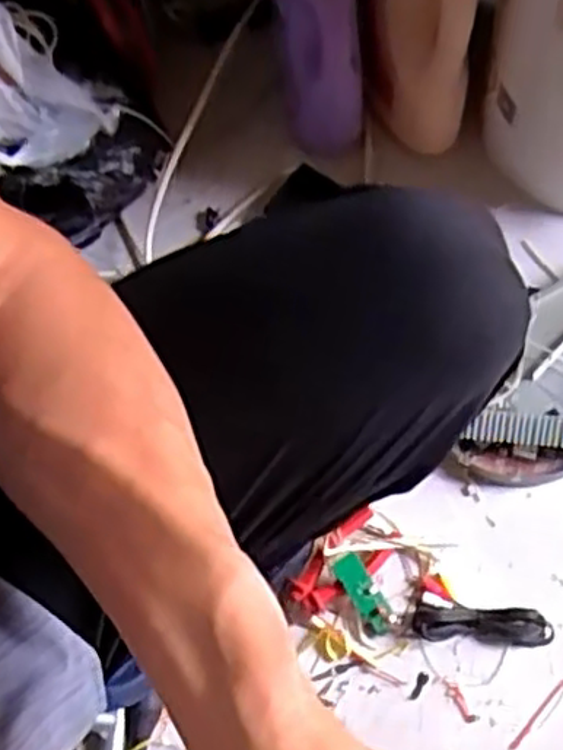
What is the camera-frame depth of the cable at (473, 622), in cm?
82.0
